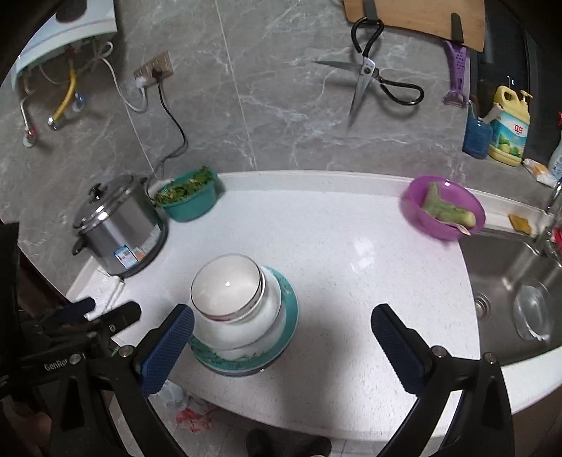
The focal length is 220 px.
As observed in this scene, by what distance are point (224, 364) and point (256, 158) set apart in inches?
21.26

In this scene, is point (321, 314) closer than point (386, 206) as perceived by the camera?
Yes

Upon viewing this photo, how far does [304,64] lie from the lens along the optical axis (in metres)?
0.369

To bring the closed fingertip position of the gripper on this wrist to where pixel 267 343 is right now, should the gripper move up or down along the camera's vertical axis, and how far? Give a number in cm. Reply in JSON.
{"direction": "down", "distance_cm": 11.4}

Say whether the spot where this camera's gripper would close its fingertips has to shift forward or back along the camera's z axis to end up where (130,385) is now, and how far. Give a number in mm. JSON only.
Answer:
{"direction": "back", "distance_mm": 83}

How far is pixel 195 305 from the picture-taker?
293 mm

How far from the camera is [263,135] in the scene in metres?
0.540

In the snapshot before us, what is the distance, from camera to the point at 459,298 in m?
0.311

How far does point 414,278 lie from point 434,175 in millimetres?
320

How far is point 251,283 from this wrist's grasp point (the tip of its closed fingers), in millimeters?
225

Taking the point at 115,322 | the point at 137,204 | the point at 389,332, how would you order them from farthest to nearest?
1. the point at 137,204
2. the point at 115,322
3. the point at 389,332

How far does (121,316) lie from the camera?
0.401 feet

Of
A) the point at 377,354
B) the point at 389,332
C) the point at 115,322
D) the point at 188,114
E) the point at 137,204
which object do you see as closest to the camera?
the point at 389,332

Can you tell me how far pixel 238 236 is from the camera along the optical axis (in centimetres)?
53.5

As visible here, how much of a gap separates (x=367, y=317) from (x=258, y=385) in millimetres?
217

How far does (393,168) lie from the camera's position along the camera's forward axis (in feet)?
1.652

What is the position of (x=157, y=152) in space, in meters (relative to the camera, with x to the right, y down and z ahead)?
(-0.469, -0.341, 0.659)

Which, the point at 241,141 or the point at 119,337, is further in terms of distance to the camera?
the point at 241,141

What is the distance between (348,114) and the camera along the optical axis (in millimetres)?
436

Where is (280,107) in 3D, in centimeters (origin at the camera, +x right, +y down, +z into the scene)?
(-0.4, -34.2, 46.8)

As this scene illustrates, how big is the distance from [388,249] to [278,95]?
1.485ft

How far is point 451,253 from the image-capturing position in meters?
0.388

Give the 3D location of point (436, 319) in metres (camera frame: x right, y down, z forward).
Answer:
(0.282, 0.140, 0.301)

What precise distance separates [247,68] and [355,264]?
0.533 meters

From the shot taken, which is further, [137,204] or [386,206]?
[386,206]

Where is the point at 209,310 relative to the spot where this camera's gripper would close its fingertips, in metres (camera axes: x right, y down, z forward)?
(-0.115, 0.071, 0.185)

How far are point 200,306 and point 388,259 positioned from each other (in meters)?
0.371
